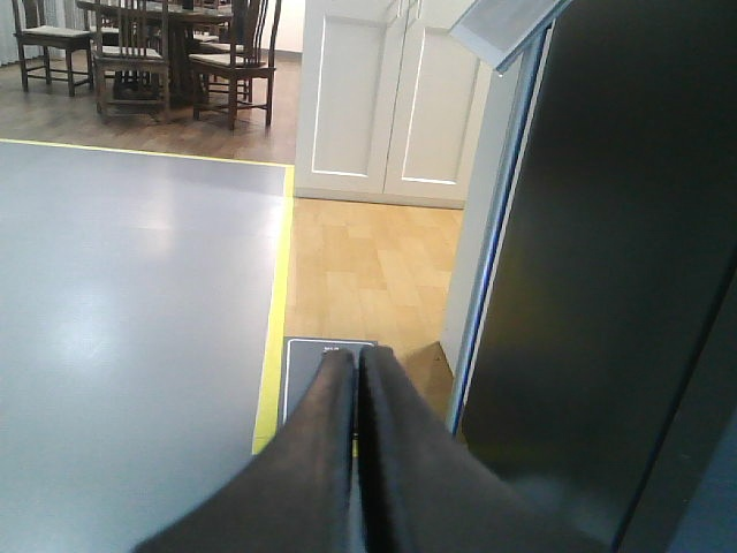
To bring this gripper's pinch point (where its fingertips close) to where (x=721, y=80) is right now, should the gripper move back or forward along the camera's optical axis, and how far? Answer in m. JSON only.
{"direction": "forward", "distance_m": 0.531}

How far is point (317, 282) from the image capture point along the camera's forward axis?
2.233 metres

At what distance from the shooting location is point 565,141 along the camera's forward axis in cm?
100.7

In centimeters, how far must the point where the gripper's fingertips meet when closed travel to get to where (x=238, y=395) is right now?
153.9

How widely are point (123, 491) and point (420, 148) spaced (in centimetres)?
229.6

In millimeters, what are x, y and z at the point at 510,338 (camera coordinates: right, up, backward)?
(330, -182, -1203)

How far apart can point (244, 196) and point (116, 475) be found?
6.331 ft

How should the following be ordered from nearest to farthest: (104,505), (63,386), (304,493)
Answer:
(304,493)
(104,505)
(63,386)

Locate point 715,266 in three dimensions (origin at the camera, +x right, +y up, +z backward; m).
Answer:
(0.404, -0.016, -0.639)

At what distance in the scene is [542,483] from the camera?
101.9 cm

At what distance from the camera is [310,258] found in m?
2.432

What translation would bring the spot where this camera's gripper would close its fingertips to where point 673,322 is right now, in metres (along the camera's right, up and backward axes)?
(0.392, -0.056, -0.584)

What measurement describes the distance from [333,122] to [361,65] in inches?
12.85

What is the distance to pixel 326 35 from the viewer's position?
2841mm

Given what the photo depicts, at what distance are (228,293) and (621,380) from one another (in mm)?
1545

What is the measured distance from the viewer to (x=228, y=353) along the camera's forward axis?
176.0 cm

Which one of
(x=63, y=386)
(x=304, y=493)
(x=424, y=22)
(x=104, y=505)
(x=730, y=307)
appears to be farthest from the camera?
(x=424, y=22)

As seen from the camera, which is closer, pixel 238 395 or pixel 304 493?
pixel 304 493

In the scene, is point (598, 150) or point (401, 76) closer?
point (598, 150)

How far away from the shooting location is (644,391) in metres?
0.751

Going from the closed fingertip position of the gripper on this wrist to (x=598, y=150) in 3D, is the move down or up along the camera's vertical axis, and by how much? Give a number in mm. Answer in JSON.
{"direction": "up", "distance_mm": 192}

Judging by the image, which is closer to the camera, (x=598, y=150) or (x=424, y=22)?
(x=598, y=150)

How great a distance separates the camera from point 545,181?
42.52 inches

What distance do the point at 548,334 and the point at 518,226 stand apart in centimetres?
26.3

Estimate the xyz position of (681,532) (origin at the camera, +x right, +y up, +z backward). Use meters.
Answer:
(0.392, -0.337, -0.682)

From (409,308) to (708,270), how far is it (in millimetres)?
1485

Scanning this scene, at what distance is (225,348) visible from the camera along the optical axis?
5.834ft
